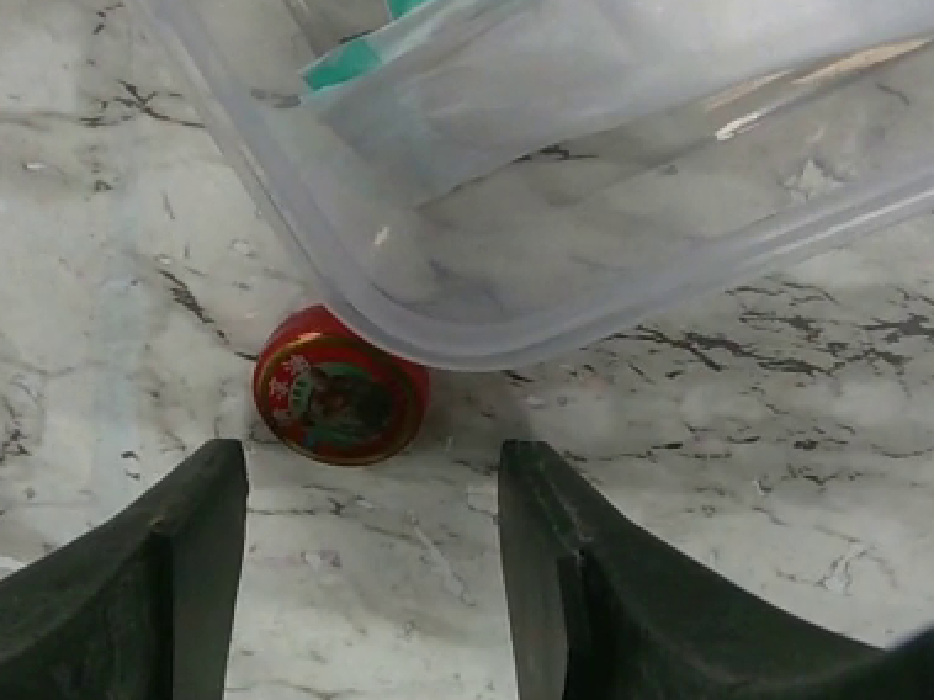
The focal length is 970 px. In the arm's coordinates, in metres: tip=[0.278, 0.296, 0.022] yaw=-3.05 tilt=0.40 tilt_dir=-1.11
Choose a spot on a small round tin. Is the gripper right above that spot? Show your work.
Small round tin: pixel (348, 405)
Going straight down, the gripper lands at: (371, 456)
Gap right in the picture: about -0.003 m
Gap up in the picture: about 0.010 m
Picture right, in the arm's axes = (cos(yaw), sin(yaw)) = (cos(-3.05), sin(-3.05)) = (-0.996, -0.091)
Picture up, in the arm's axes = (-sin(yaw), cos(yaw)) = (0.091, -0.996)
Move = gap right * picture right + gap up * picture up = -0.003 * (-0.996, -0.091) + 0.010 * (0.091, -0.996) = (0.004, -0.010) m
Target = tip + move = (0.278, 0.296) + (0.004, -0.010) = (0.282, 0.286) m
Distance to move = sqrt(0.004^2 + (-0.010)^2) = 0.011 m
Lined up (within 0.02 m)? 0.011 < 0.02, so yes
